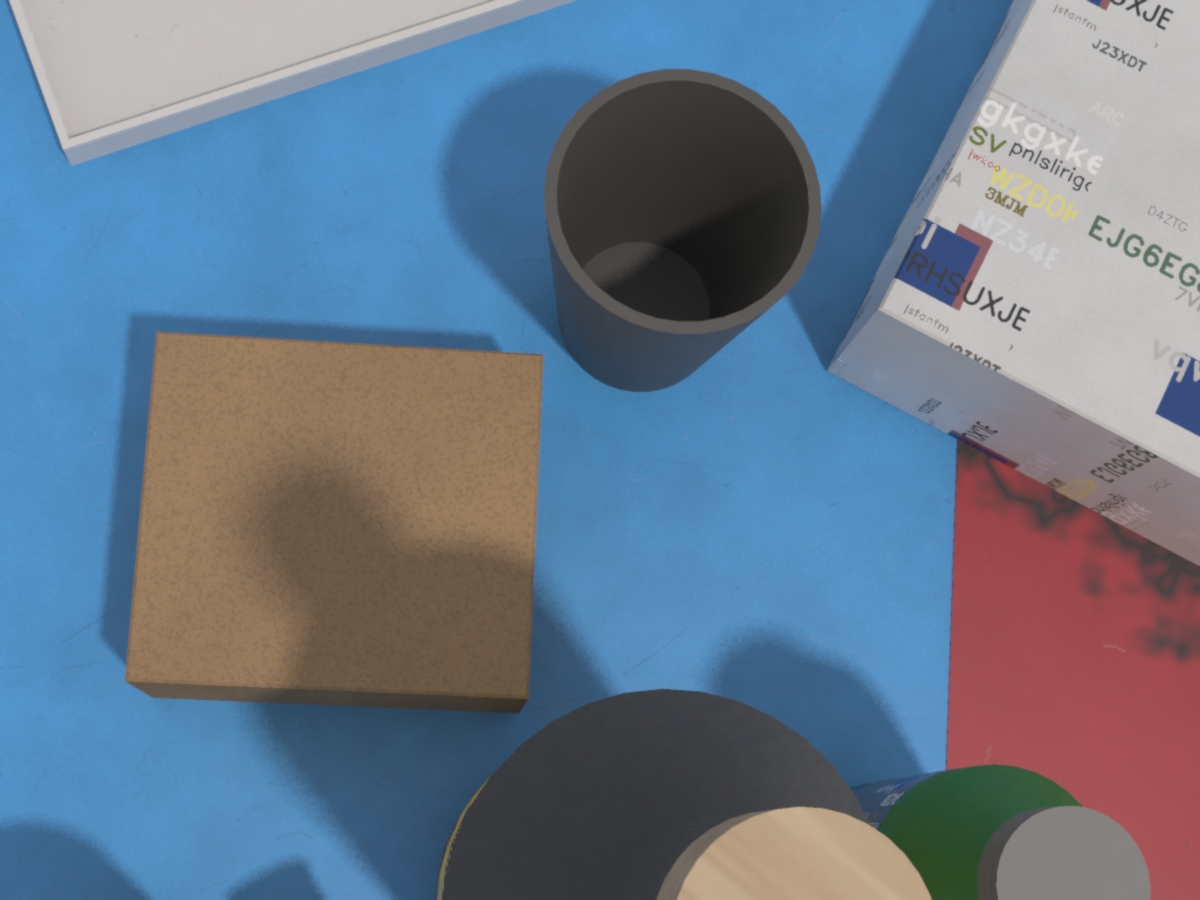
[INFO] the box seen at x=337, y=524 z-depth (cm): 46.0
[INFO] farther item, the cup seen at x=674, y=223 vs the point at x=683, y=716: cup seen at x=674, y=223
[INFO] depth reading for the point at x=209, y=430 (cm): 46.2
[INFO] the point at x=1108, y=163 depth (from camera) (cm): 48.5
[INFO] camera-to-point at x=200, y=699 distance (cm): 49.5
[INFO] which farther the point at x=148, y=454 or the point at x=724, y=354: point at x=724, y=354
